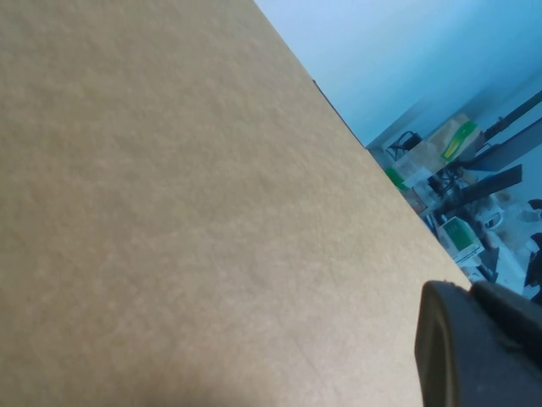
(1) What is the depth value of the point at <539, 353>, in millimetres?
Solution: 84 millimetres
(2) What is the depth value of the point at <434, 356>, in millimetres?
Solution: 103 millimetres
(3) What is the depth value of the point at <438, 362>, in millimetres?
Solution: 100 millimetres
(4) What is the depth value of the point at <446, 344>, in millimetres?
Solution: 90 millimetres
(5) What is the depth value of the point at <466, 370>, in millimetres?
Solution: 77 millimetres
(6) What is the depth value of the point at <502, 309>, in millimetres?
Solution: 98 millimetres
